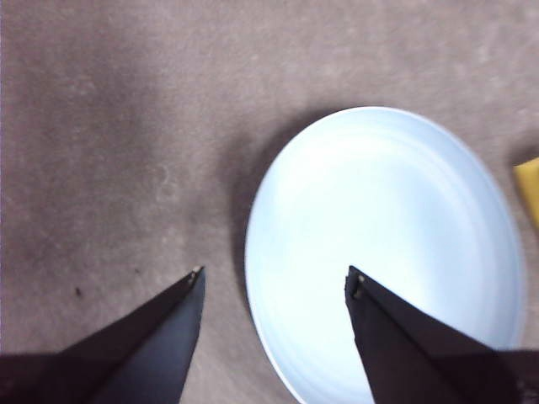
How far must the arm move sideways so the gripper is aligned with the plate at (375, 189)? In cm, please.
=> right by 6.9 centimetres
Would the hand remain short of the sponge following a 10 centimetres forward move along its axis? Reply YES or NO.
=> YES
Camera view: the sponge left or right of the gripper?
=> right
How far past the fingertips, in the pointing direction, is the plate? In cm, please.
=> 13.8 centimetres
